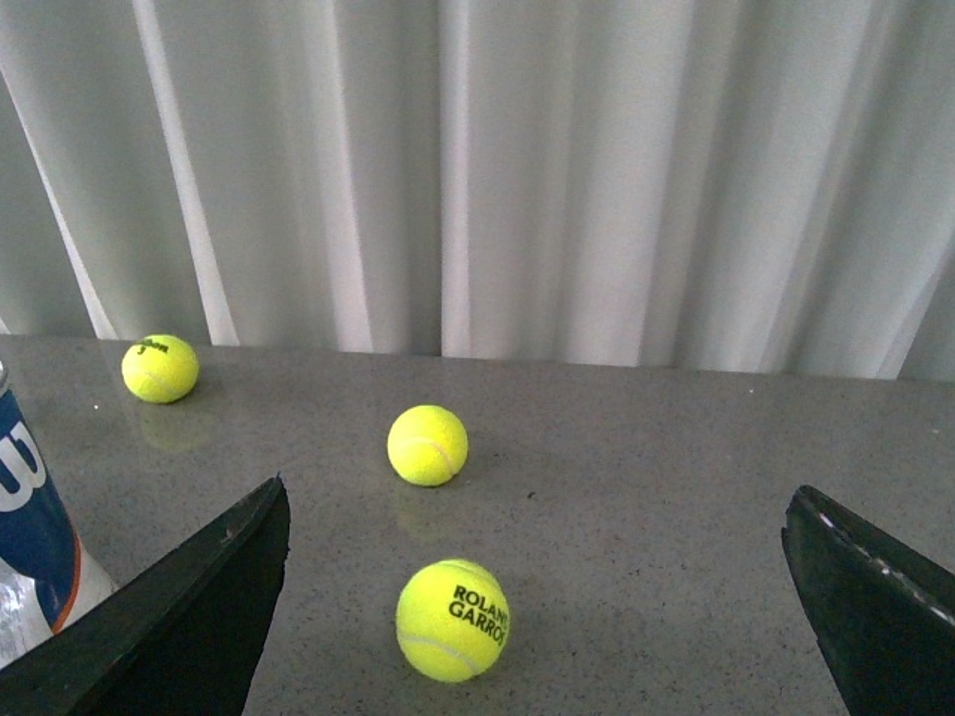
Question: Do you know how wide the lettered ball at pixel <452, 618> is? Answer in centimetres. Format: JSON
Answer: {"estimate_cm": 6.5}

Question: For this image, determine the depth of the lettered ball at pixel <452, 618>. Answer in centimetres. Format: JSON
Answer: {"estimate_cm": 33.1}

